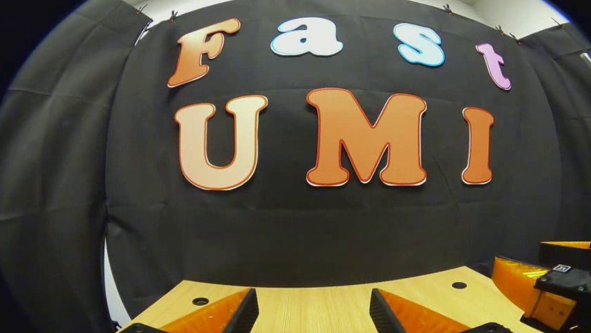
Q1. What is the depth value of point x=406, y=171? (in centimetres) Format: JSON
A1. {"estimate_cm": 65.0}

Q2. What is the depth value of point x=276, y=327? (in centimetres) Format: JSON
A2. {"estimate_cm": 44.9}

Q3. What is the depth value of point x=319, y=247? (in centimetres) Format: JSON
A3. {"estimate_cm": 68.0}

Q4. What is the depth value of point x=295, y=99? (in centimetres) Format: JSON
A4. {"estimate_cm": 70.9}

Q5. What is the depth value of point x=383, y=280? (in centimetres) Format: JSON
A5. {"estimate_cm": 64.4}

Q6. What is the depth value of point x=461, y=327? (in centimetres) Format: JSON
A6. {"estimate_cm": 5.7}

